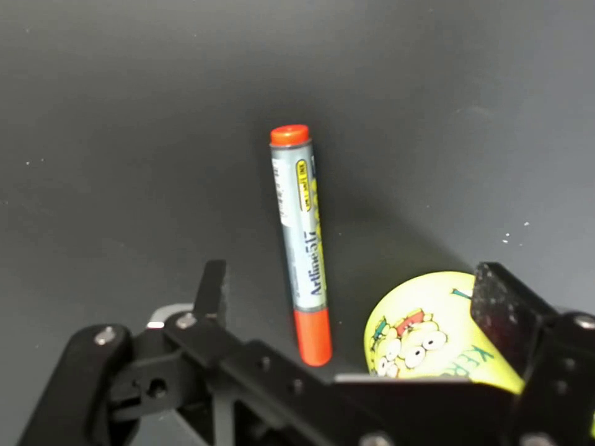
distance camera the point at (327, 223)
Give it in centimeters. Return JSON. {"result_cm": 23.6}
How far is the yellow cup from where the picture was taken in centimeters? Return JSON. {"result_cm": 20.6}
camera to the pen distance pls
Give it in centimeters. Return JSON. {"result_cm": 21.9}
